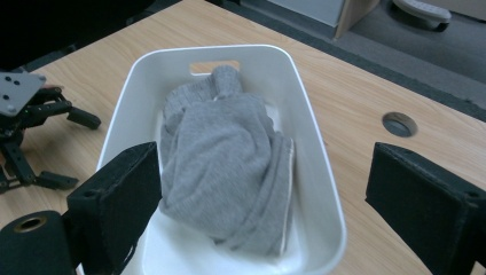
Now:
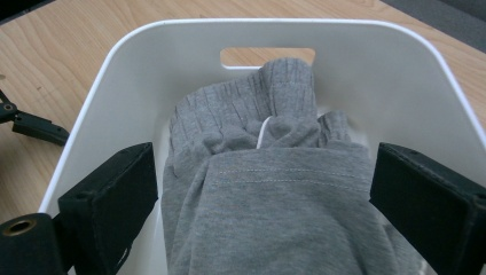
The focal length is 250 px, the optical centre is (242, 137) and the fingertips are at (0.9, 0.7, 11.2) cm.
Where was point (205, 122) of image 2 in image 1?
[183, 101]
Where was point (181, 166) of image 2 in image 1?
[170, 124]
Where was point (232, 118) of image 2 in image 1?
[197, 99]
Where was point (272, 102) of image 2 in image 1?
[217, 87]
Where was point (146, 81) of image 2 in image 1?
[148, 83]
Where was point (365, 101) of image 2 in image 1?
[271, 88]
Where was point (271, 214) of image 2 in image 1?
[214, 129]
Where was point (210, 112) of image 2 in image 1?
[185, 97]
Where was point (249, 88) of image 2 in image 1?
[206, 84]
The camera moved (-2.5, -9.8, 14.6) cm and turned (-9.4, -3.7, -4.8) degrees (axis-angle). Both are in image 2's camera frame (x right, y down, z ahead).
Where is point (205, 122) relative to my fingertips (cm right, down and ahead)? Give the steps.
In image 1: (183, 101)
Lens distortion: small
Without the rotation = (183, 101) rotated by (9.4, 3.7, 4.8) degrees = (203, 54)
Parallax in y = 54 − 122 = -68 px
Pixels from centre = 54 − 137 = -83 px
Depth = (focal length × move down − pixels from centre × move ahead) ÷ parallax = (250 × (-9.8) − (-83) × 14.6) ÷ (-68) = (-2450 − (-1211.8)) ÷ (-68) = -1238.2 ÷ (-68) = 18.2 cm
Right of the camera = (x − centre x) × depth ÷ focal length = (205 − 242) × 18.2 ÷ 250 = -2.7 cm
Down from the camera = (y − centre y) × depth ÷ focal length = (122 − 137) × 18.2 ÷ 250 = -1.1 cm
From the fingertips = (right, down, depth) − fingertips = (-2.7, -1.1, 18.2) − (0.9, 0.7, 11.2) = (-3.6, -1.8, 7.0) cm
If I closed now, would that point be between the fingertips? no
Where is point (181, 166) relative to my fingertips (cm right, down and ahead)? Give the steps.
In image 1: (170, 124)
Lens distortion: small
Without the rotation = (170, 124) rotated by (9.4, 3.7, 4.8) degrees = (189, 77)
Parallax in y = 77 − 166 = -89 px
Pixels from centre = 77 − 137 = -60 px
Depth = (focal length × move down − pixels from centre × move ahead) ÷ parallax = (250 × (-9.8) − (-60) × 14.6) ÷ (-89) = (-2450 − (-876)) ÷ (-89) = -1574 ÷ (-89) = 17.7 cm
Right of the camera = (x − centre x) × depth ÷ focal length = (181 − 242) × 17.7 ÷ 250 = -4.3 cm
Down from the camera = (y − centre y) × depth ÷ focal length = (166 − 137) × 17.7 ÷ 250 = 2.1 cm
From the fingertips = (right, down, depth) − fingertips = (-4.3, 2.1, 17.7) − (0.9, 0.7, 11.2) = (-5.2, 1.4, 6.5) cm
If I closed now, would that point be between the fingertips? no
